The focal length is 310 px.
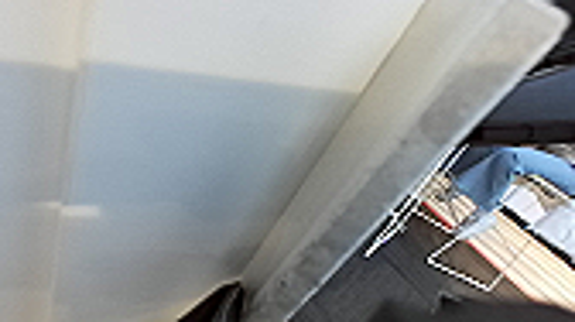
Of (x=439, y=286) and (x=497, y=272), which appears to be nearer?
(x=439, y=286)

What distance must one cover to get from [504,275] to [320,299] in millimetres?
1712

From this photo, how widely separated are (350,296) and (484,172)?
1.06 metres

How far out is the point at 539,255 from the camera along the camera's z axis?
9.002 feet

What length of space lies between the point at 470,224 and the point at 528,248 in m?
1.46

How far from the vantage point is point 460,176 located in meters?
1.83

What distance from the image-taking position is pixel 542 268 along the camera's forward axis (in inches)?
101.60

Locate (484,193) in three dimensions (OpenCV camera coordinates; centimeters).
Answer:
(118.3, 14.0, 179.8)

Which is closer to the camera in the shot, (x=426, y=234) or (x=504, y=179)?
(x=504, y=179)

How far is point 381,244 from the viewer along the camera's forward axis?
6.307ft

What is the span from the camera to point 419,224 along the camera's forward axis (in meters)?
2.35

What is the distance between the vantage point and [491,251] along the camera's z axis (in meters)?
2.45

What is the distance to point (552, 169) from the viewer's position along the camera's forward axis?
62.01 inches

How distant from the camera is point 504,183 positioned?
68.17 inches

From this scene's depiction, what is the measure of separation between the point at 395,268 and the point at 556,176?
0.96 metres

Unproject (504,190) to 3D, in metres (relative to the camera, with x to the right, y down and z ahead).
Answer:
(1.254, 0.116, 1.727)
